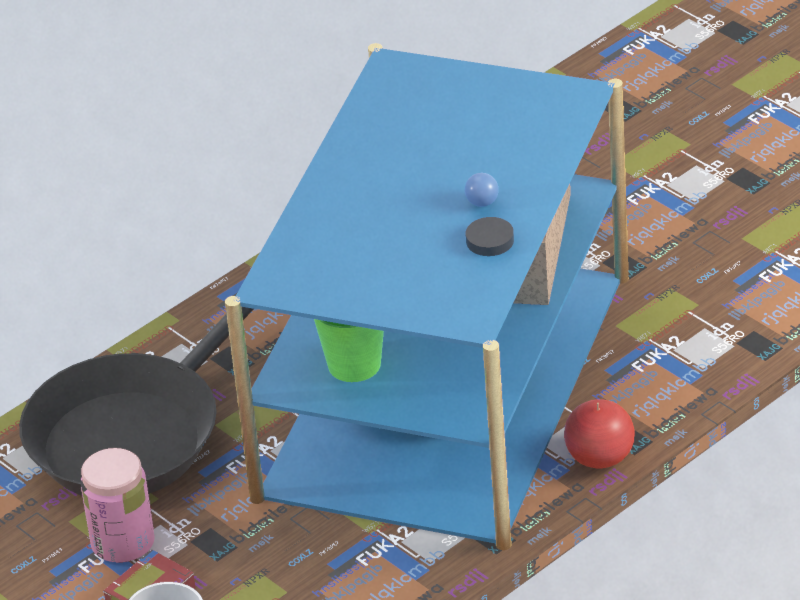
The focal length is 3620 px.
[INFO] point x=351, y=440 z-depth: 439 centimetres
[INFO] depth of the ball at x=481, y=189: 420 centimetres
[INFO] the cap at x=489, y=236 depth from viewpoint: 416 centimetres
